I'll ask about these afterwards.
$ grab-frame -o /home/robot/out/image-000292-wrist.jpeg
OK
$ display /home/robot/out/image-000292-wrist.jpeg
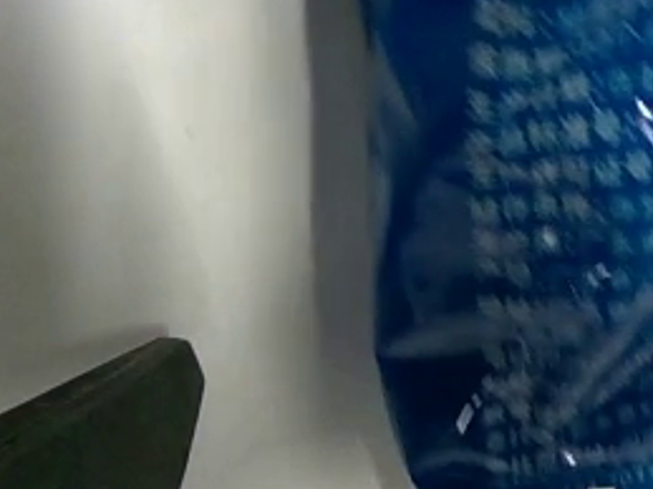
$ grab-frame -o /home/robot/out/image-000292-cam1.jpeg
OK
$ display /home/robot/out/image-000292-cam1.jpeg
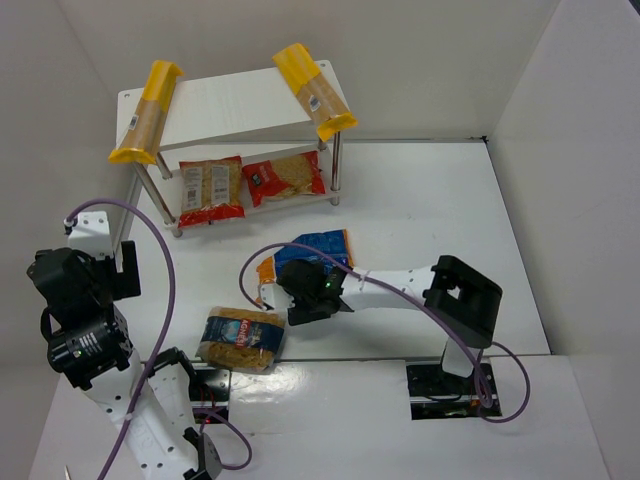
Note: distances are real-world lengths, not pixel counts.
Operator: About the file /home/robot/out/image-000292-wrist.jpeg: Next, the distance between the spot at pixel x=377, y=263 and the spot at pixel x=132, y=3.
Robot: Approx. 0.047 m
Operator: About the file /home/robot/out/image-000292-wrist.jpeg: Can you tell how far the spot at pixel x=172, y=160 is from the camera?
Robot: Approx. 0.145 m
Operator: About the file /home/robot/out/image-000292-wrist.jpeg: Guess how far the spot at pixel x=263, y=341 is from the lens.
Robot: Approx. 0.169 m
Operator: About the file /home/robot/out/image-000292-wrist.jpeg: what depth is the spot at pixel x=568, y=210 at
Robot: Approx. 0.126 m
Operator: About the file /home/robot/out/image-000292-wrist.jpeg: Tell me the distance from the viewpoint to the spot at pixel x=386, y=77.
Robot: Approx. 0.122 m
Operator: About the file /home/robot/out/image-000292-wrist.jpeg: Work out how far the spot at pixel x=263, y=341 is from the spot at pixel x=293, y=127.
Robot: Approx. 0.039 m
